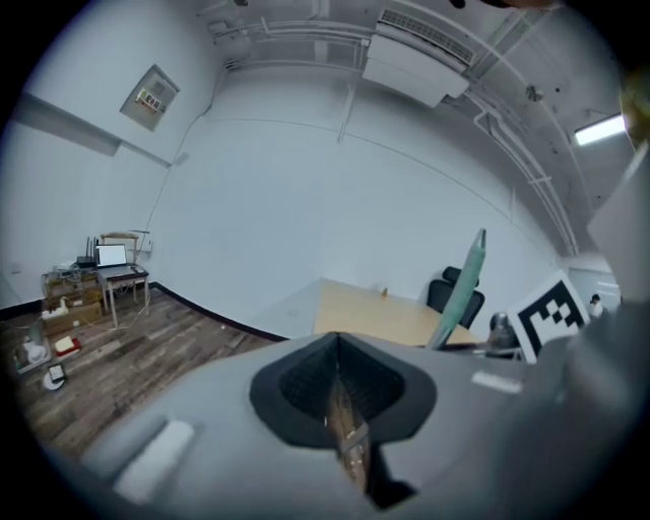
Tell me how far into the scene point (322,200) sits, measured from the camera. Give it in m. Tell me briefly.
Somewhere near 1.24 m.

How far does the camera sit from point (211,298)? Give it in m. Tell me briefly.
Around 1.21 m.

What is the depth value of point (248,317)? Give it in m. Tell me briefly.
Roughly 1.25 m from the viewpoint.

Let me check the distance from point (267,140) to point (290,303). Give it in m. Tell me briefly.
~1.54 m

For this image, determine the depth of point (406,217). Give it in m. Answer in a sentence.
It's 1.30 m away.

